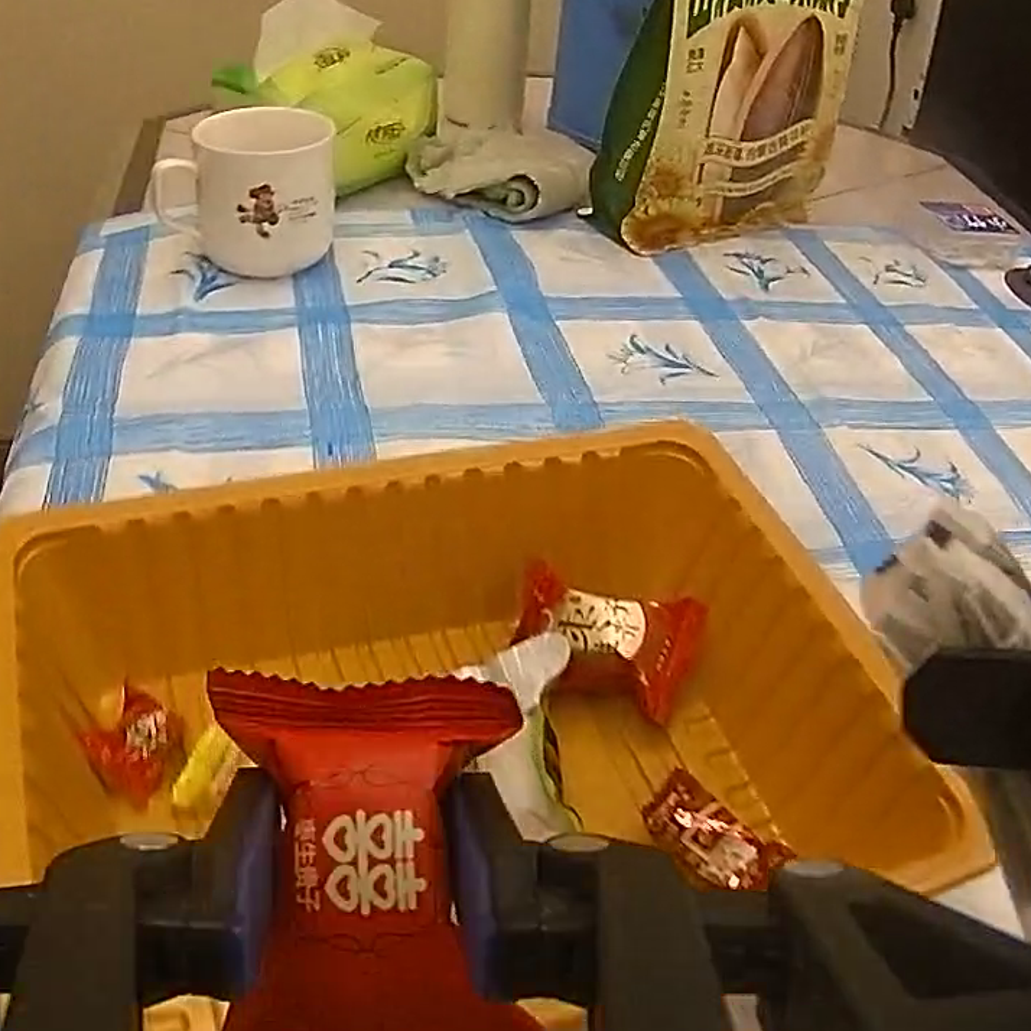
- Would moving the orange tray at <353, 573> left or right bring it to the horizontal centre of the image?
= right
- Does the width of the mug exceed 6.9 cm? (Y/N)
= Y
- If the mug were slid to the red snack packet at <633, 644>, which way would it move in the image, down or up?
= down
